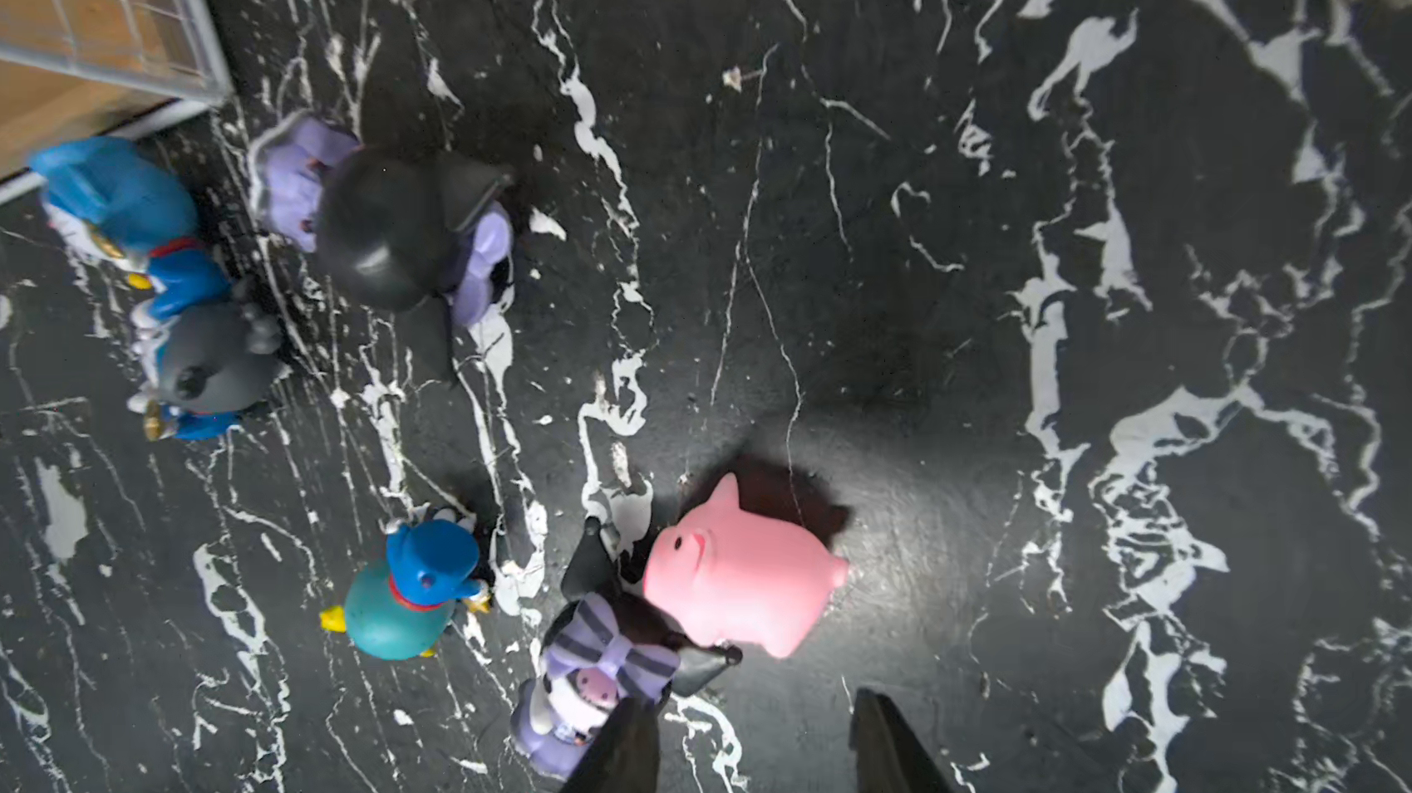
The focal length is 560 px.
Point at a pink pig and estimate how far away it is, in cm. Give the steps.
Location: (744, 576)
Opposite edges: (672, 527), (809, 629)
Span in pixels = sqrt((809 - 672)^2 + (629 - 527)^2) = 171 px
Actual span: about 3.9 cm
Distance = focal length * actual span / span in pixels = 560 * 3.9 / 171 = 12.8 cm
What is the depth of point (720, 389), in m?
0.149
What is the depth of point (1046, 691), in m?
0.148
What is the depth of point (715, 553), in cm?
12.8
